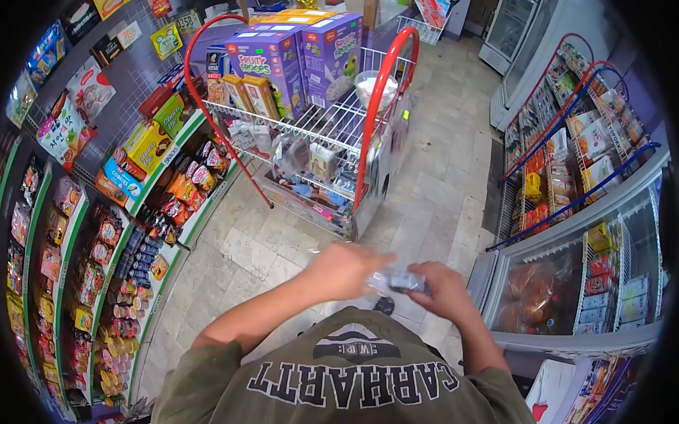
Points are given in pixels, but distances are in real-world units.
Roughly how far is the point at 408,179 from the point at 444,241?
532mm

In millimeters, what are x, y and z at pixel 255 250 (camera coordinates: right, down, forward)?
(-549, 252, 1380)

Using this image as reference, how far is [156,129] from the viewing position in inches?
32.57

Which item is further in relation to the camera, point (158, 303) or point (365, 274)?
point (158, 303)

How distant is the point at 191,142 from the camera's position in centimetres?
125.2

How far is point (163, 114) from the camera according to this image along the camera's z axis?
34.50 inches

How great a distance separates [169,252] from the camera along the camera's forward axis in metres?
1.22

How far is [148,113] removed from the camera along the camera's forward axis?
810 millimetres

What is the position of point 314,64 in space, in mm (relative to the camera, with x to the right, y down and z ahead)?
(-60, -368, 469)

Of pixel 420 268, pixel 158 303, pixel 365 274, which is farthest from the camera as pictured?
pixel 158 303

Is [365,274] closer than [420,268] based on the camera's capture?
Yes

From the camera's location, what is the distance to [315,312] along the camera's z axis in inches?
47.60

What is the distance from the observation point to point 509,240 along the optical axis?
130.0cm

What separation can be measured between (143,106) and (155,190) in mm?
607

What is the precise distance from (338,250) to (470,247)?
144.0 cm

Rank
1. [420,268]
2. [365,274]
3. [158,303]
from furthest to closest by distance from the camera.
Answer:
[158,303]
[420,268]
[365,274]

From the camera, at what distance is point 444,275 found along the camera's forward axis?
33.7 cm

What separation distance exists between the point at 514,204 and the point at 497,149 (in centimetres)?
63.1

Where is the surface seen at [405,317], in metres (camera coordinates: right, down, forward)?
(0.390, 0.620, 1.181)

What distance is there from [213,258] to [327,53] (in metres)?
1.44

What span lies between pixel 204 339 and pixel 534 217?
1.51 m

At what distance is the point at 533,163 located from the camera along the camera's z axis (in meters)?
1.08
